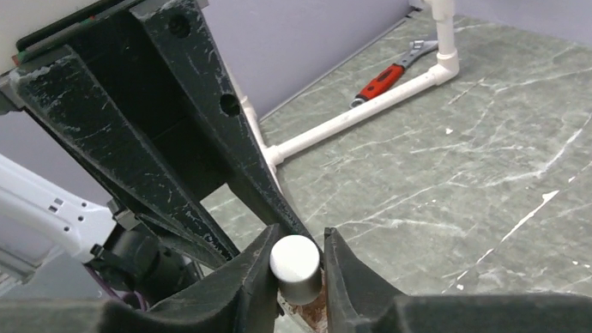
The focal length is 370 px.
Question: From fingertips to the white cap, what's the distance?
Answer: about 32 mm

